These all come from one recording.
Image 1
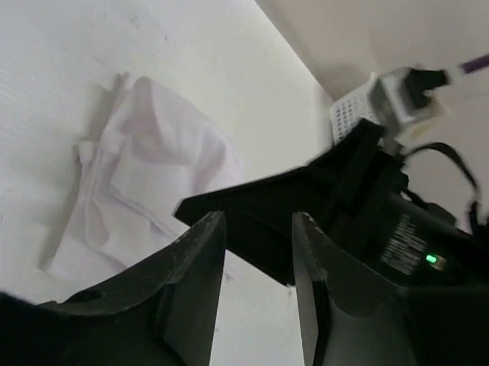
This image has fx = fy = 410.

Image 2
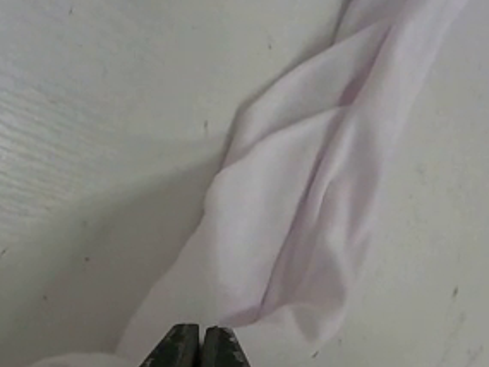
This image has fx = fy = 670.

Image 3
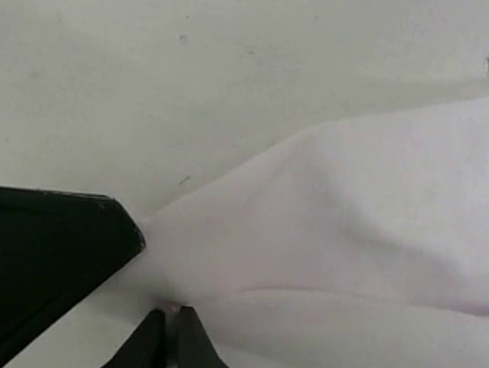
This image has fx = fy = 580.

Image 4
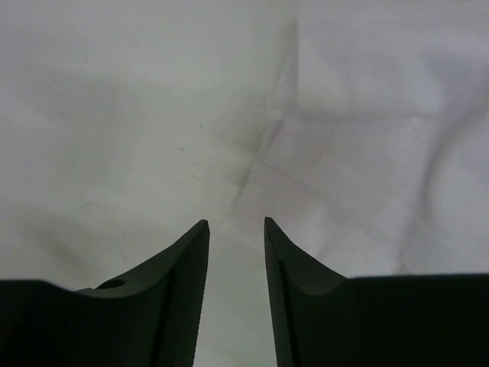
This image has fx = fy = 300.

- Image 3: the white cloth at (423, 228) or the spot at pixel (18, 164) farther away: the spot at pixel (18, 164)
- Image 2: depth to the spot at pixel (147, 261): 21.7cm
